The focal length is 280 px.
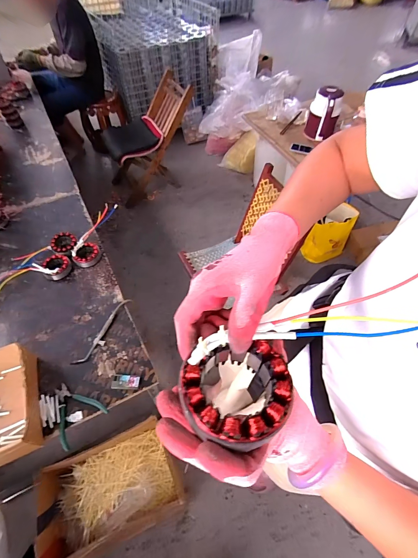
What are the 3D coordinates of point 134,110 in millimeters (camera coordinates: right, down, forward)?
(-542, -1231, 2078)

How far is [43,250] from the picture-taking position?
1000mm

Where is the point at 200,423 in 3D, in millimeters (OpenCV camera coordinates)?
(-6, 100, 196)

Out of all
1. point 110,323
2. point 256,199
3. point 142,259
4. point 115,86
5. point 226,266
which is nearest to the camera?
point 226,266

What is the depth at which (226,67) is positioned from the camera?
2.146m

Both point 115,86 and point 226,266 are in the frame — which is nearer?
point 226,266

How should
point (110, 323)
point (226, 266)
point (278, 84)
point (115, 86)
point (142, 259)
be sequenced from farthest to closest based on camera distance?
point (115, 86)
point (278, 84)
point (142, 259)
point (110, 323)
point (226, 266)

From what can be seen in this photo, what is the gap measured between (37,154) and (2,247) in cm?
60.7

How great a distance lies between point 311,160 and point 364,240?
56.98 inches

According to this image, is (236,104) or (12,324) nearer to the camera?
(12,324)

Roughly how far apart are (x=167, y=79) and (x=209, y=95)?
1.809 ft

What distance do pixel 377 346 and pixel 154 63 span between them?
2248 mm

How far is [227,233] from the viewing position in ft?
5.924

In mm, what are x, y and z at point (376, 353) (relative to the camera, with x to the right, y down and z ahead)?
(177, 79, 300)

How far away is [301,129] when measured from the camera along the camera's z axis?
155.9 cm

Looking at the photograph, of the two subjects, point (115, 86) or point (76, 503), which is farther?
point (115, 86)

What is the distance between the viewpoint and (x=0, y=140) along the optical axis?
138.6cm

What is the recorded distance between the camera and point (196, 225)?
183.7 centimetres

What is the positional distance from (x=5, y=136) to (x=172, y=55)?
3.875 ft

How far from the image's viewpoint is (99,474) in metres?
0.895

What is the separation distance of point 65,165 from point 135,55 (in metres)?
1.084

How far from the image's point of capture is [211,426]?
19.6 cm

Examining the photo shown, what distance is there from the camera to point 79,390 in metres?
0.710
